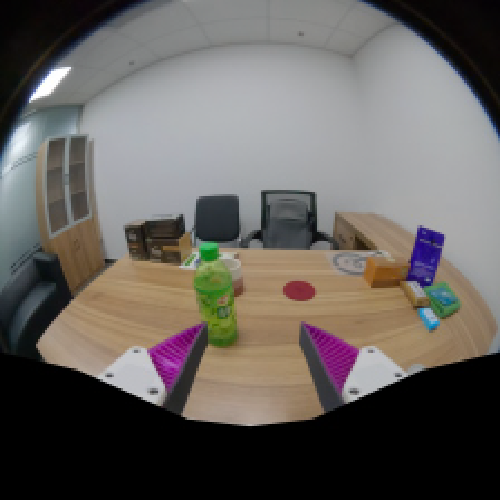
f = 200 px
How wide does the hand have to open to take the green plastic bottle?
~6 centimeters
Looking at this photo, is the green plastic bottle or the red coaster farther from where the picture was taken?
The red coaster
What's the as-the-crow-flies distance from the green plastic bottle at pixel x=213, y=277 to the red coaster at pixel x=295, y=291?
~29 centimeters
